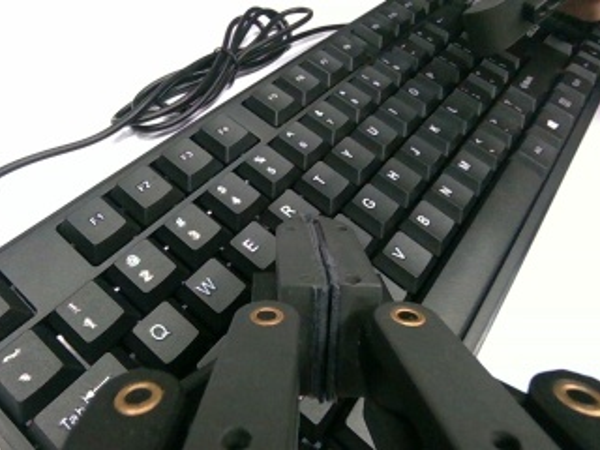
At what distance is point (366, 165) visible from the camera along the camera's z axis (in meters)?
0.158

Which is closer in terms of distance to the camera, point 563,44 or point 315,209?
point 315,209

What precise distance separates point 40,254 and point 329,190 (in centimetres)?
9.5

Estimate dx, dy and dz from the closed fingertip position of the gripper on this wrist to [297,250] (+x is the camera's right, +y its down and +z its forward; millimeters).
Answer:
(-3, -2, -24)

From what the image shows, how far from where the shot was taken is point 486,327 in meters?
0.136

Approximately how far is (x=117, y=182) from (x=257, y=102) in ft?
0.215

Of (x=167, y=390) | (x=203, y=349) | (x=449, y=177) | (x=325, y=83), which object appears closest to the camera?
(x=167, y=390)

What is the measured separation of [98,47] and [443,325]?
20.9 cm

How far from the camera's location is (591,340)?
15.5 cm

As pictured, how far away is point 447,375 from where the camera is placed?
0.187ft

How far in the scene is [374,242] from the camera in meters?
0.141

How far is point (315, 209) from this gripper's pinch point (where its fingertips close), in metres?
0.037

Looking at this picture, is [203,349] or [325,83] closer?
[203,349]

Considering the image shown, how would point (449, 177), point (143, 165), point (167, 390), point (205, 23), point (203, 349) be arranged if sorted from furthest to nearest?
point (205, 23) → point (449, 177) → point (143, 165) → point (203, 349) → point (167, 390)

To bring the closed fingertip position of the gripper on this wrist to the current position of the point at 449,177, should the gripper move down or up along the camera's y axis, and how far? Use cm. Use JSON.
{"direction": "up", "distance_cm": 2.6}

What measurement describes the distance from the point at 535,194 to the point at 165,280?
14.9 cm

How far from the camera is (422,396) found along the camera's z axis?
0.177 ft

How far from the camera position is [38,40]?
19.3 centimetres

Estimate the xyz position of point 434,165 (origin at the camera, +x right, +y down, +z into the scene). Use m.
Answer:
(0.054, -0.024, 0.168)

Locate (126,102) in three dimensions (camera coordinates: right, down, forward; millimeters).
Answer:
(-79, -56, 181)

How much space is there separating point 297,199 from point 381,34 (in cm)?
12.1

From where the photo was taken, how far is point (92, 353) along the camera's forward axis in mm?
103

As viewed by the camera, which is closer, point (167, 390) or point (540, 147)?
point (167, 390)

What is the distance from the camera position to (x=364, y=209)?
146mm

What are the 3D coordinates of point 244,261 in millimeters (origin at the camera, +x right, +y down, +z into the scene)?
(-17, 11, 126)

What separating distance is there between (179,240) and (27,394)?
55 millimetres

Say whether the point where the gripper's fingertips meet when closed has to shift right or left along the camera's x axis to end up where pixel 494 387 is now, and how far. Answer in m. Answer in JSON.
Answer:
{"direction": "right", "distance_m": 0.023}
